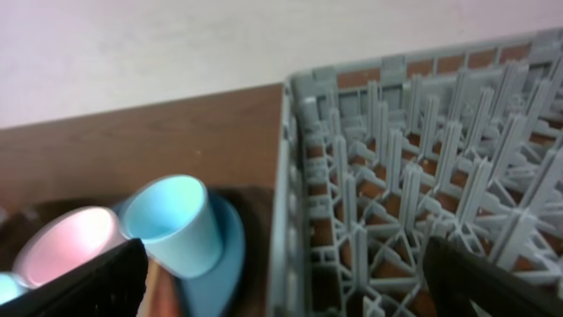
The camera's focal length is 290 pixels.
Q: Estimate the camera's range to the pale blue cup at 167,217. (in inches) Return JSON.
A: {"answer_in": 11.4}
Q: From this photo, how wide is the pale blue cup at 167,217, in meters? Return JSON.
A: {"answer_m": 0.073}
